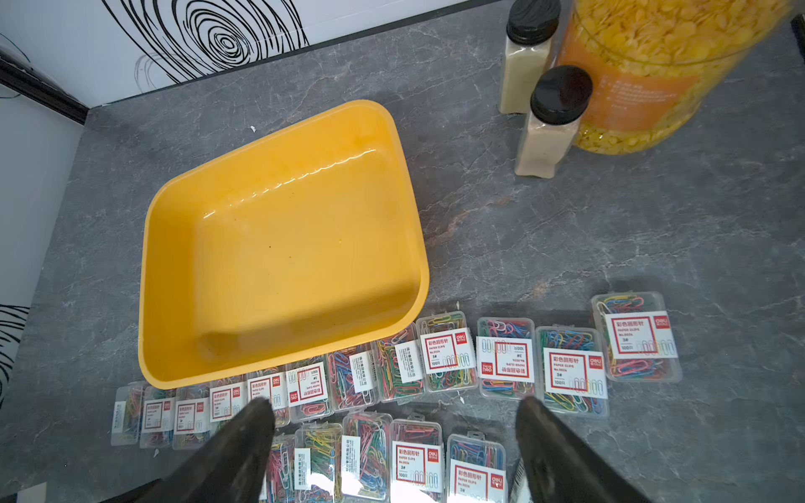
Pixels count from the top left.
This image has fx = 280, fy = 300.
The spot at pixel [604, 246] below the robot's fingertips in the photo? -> No.
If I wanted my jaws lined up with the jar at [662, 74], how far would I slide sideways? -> The lateral move that lines the hand up with the jar at [662, 74] is 19.2 centimetres to the right.
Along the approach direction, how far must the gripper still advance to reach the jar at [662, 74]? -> The remaining forward travel before the fingers are even with the jar at [662, 74] is 17.3 centimetres.
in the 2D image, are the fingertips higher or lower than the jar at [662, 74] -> In the 2D image, the fingertips appear lower than the jar at [662, 74].
